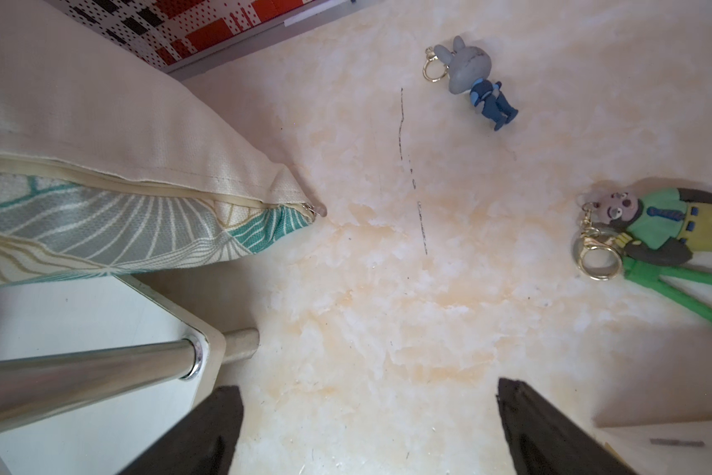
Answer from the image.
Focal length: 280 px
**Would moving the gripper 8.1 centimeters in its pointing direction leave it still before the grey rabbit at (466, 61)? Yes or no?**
yes

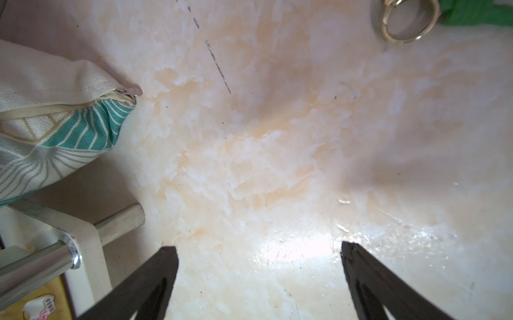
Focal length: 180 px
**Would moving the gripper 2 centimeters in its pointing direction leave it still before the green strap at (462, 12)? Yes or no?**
yes

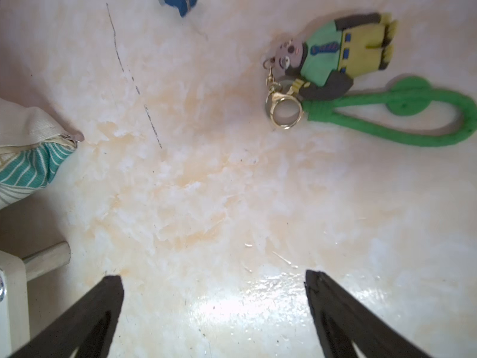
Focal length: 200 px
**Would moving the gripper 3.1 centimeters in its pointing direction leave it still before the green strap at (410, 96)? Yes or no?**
yes

